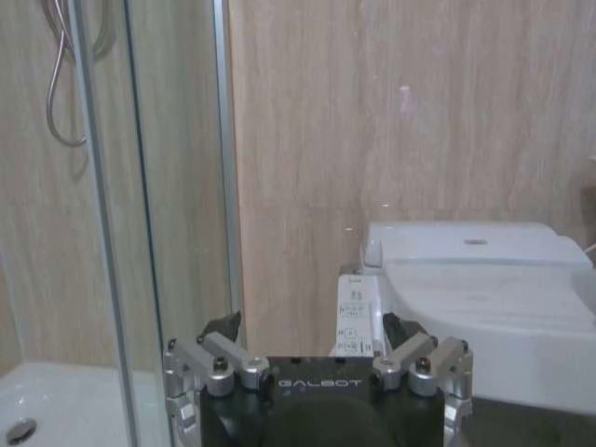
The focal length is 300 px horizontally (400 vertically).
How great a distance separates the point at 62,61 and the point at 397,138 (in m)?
1.015

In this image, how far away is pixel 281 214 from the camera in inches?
36.17

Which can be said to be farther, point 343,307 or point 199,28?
point 199,28

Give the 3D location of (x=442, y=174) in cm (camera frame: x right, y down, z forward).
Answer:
(38.9, -11.3, 82.8)

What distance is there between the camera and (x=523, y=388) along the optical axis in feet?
1.374

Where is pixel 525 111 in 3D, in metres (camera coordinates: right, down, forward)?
(0.581, -0.229, 0.774)

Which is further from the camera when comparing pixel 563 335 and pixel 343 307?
pixel 343 307

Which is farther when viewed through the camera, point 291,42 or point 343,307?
point 291,42

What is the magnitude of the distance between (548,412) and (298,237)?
25.31 inches

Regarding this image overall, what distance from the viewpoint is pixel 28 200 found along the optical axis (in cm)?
102.3

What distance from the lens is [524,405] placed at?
0.408 meters

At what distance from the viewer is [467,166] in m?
0.816

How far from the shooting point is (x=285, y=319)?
96.7 cm

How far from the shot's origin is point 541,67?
0.753m

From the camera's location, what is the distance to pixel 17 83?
0.950 m

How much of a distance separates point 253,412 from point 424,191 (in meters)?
0.818

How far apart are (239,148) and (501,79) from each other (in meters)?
0.723
